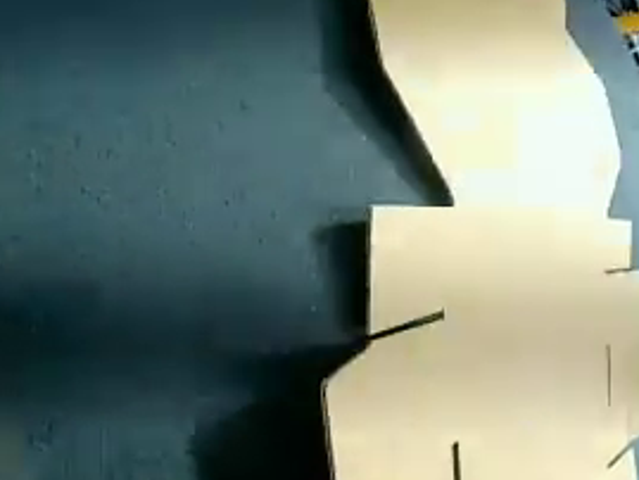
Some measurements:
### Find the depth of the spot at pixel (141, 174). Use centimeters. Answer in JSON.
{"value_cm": 10.4}

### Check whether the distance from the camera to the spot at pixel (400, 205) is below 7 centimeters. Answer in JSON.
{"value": false}

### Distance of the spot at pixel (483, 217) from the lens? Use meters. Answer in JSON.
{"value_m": 0.185}

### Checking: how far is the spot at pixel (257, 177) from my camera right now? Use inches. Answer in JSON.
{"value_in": 4.9}

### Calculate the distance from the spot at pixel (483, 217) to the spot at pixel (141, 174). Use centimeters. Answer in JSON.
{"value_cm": 12.9}

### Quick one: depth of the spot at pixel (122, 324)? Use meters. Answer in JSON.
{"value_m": 0.097}

